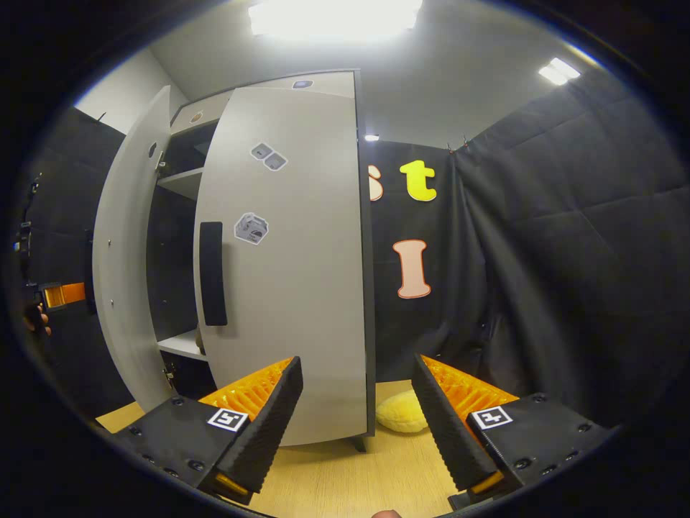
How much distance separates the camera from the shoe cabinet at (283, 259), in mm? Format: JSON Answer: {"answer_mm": 295}
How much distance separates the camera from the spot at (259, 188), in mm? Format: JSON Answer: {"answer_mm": 284}
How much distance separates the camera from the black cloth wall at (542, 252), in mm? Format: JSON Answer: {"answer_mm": 613}
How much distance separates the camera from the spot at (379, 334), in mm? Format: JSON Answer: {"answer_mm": 1066}
